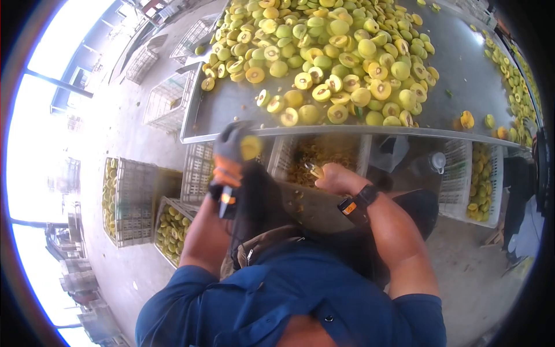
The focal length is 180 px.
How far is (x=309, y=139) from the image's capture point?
0.94 m

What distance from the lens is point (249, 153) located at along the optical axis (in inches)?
15.81

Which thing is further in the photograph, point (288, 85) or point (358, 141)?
point (358, 141)

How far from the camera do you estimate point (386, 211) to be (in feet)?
1.06

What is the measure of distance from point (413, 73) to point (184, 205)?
3.646 feet

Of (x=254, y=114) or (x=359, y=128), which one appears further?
(x=254, y=114)

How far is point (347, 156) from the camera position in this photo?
2.720 ft

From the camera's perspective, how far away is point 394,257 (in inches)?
10.44

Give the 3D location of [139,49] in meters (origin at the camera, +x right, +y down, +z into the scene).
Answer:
(-3.802, -3.375, 2.820)

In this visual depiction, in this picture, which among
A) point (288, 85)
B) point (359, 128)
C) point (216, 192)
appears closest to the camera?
point (216, 192)

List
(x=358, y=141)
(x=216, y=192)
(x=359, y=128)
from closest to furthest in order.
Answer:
(x=216, y=192)
(x=359, y=128)
(x=358, y=141)

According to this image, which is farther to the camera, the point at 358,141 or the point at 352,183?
the point at 358,141

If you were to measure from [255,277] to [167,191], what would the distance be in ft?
3.30

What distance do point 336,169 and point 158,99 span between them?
5.017ft

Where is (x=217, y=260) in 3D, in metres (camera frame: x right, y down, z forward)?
(-0.139, 0.203, 0.360)

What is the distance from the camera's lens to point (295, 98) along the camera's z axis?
0.52 metres

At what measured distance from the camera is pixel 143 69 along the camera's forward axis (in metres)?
1.68

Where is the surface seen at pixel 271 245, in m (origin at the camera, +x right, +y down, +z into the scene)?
(-0.019, 0.202, 0.464)

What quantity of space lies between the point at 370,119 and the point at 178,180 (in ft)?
3.71

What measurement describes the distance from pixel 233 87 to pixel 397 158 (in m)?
0.83

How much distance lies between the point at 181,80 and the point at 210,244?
1.27m

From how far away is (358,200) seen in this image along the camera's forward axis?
0.36m

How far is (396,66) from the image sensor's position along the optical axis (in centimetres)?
37.2
